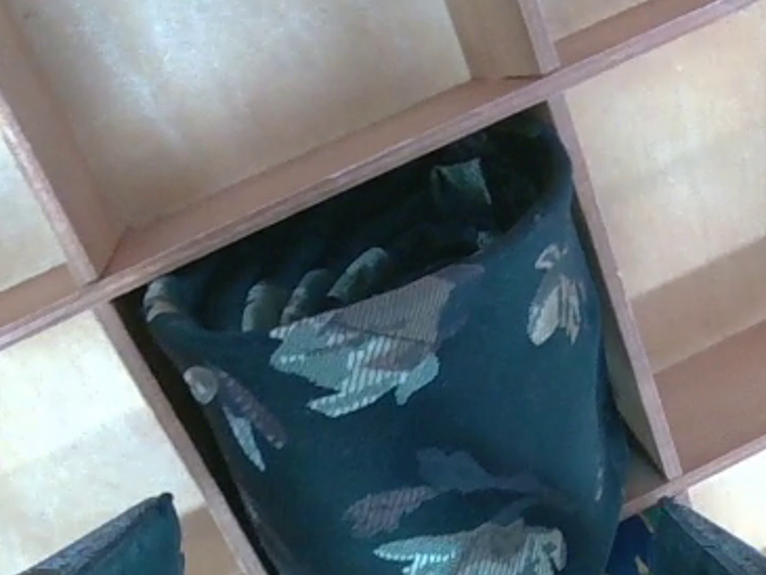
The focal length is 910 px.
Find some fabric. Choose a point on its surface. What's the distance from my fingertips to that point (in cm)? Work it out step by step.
Where the fingertips would meet: pixel (415, 521), depth ≈ 14.9 cm
Fabric: pixel (378, 338), depth ≈ 12.2 cm
Forward = object depth - fingertip depth = 12.2 - 14.9 = -2.7 cm
Right of the fingertips ≈ -0.5 cm
Down from the fingertips ≈ -2.8 cm
Total distance = √(forward² + right² + down²) = √((-2.7)² + (-0.5)² + (-2.8)²) = 3.9 cm
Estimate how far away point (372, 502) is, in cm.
13.2
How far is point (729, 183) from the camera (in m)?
0.217
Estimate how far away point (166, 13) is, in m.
0.179
